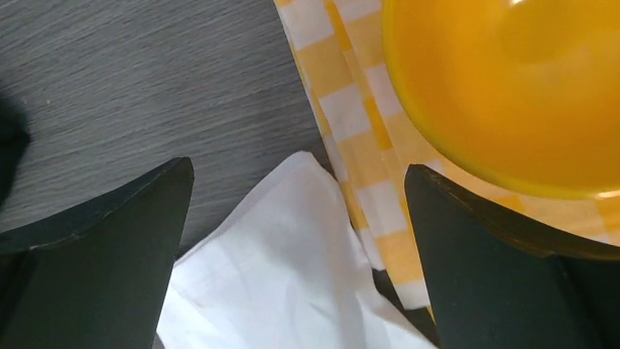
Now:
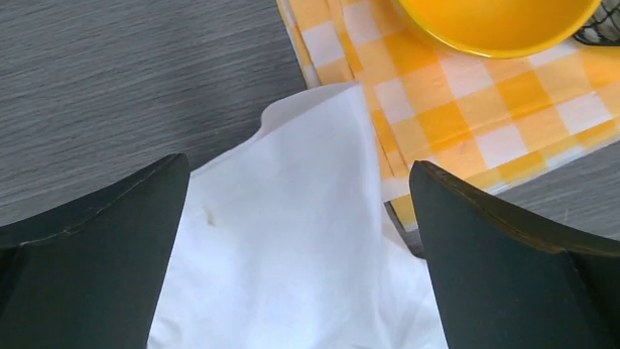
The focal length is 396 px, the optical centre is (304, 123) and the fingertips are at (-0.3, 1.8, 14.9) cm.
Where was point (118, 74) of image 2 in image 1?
[146, 135]
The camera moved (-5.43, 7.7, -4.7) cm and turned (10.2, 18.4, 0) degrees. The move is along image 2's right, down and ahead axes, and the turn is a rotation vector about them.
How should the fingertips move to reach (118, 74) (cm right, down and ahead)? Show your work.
Match in image 1: (146, 135)
Lens distortion: small
With the camera's turn undone = (146, 135) rotated by (-10.2, -18.4, 0) degrees = (-37, 218)
Disparity in x = -37 − 118 = -155 px
Pixels from centre = -37 − 304 = -341 px
Depth = (focal length × move right − pixels from centre × move ahead) ÷ disparity = (396 × (-5.43) − (-341) × (-4.7)) ÷ (-155) = (-2150.28 − 1602.7) ÷ (-155) = -3752.98 ÷ (-155) = 24.2 cm
Right of the camera = (x − centre x) × depth ÷ focal length = (118 − 304) × 24.2 ÷ 396 = -11.4 cm
Down from the camera = (y − centre y) × depth ÷ focal length = (74 − 123) × 24.2 ÷ 396 = -3.0 cm
From the fingertips = (right, down, depth) − fingertips = (-11.4, -3.0, 24.2) − (-0.3, 1.8, 14.9) = (-11.1, -4.8, 9.3) cm
If I closed now, would that point be between the fingertips? no
